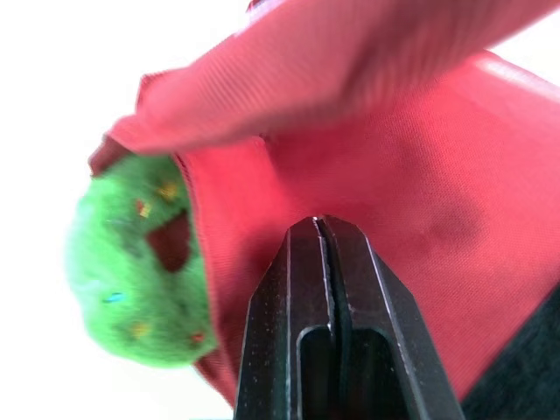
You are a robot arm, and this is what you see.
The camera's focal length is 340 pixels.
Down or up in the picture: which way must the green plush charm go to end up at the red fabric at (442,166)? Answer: Up
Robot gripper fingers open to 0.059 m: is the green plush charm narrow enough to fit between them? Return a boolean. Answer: True
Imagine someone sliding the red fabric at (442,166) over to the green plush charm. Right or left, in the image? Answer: Left
